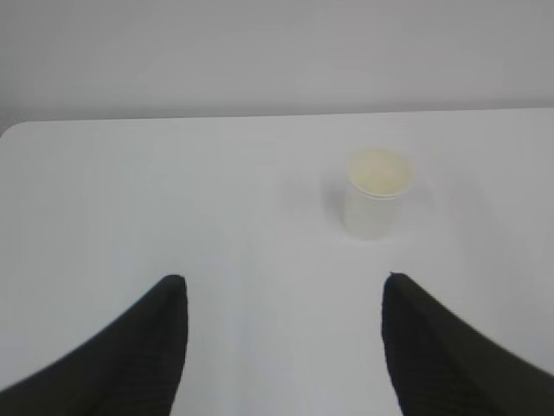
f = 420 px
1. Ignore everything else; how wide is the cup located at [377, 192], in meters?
0.05 m
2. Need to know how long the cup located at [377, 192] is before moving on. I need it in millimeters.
100 mm
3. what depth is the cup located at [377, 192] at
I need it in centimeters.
44 cm
